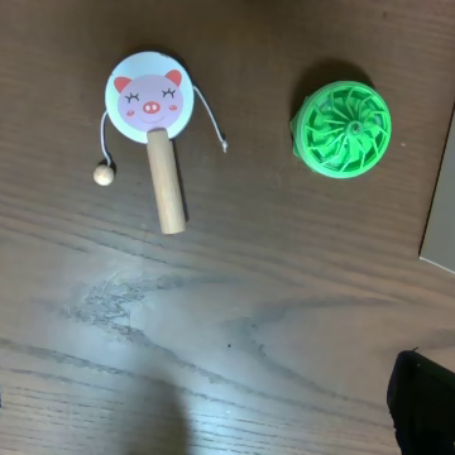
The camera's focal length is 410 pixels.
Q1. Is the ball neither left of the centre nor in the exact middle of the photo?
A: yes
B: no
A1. A

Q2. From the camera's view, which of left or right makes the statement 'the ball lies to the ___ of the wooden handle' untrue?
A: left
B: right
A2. A

